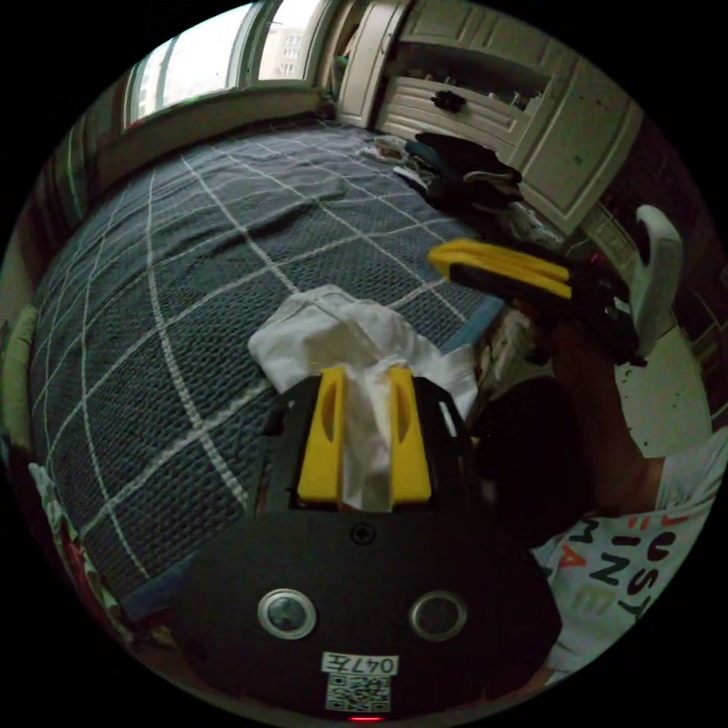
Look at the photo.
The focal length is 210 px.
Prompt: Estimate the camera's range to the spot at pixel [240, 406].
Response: Maybe 18.9 cm.

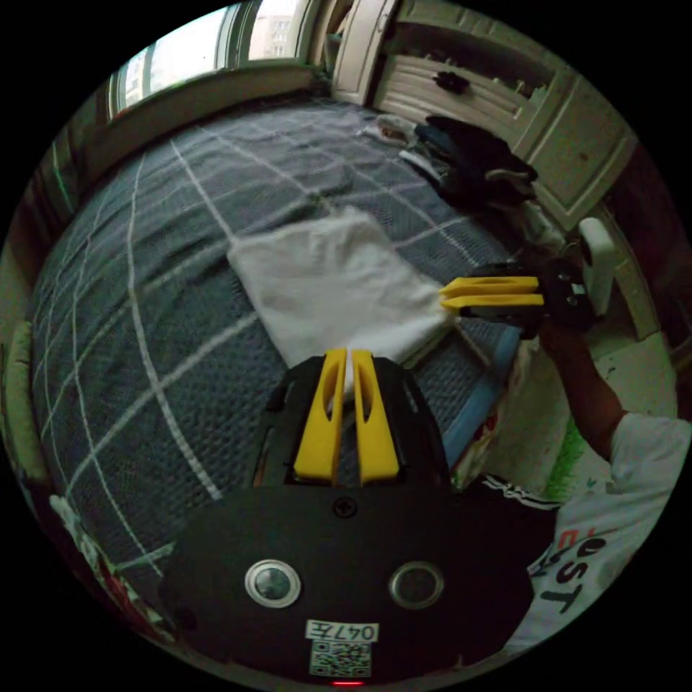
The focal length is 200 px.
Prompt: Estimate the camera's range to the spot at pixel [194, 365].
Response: Maybe 18.9 cm.

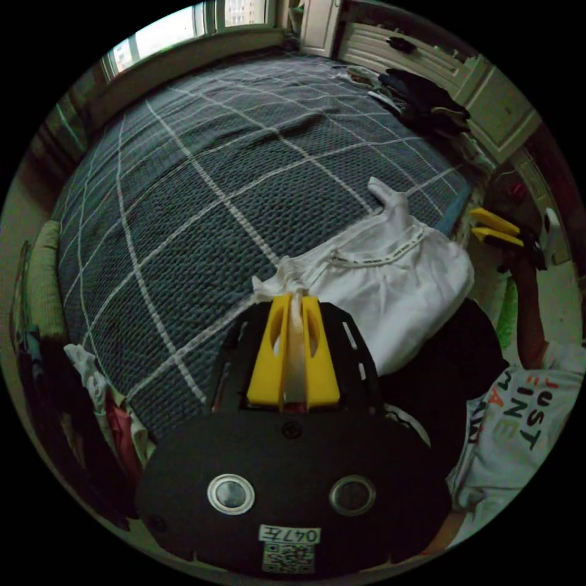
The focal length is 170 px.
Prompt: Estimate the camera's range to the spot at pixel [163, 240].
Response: Maybe 21.6 cm.

